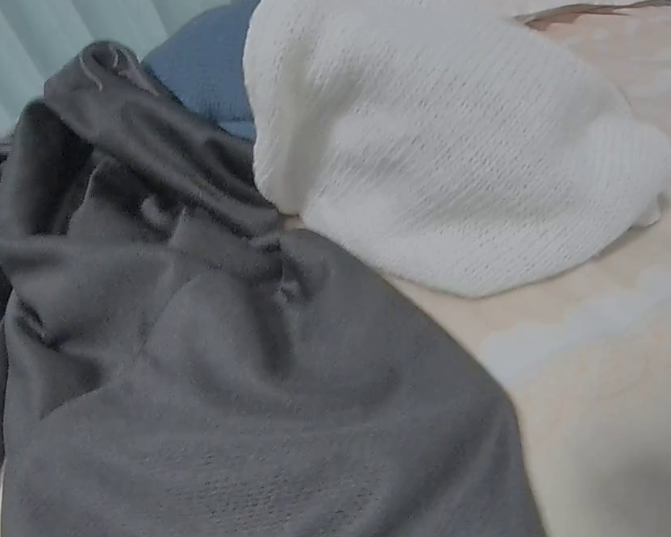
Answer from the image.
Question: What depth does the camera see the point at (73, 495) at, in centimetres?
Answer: About 8.3 cm from the camera.

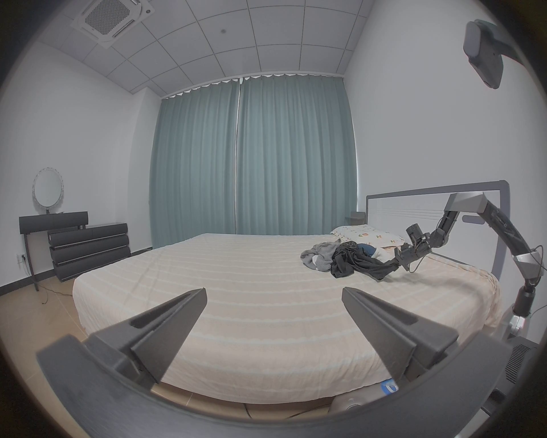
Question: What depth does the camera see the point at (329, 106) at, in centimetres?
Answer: About 179.4 cm from the camera.

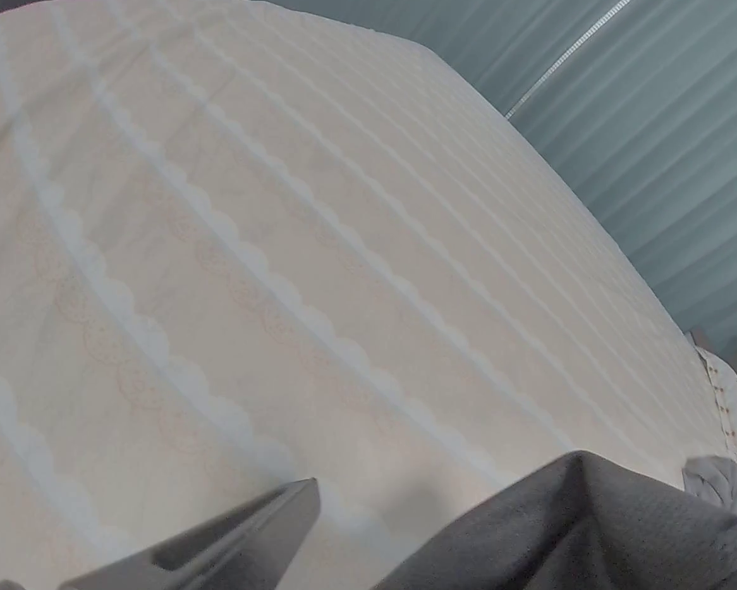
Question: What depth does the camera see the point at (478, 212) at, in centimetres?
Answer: About 39.8 cm from the camera.

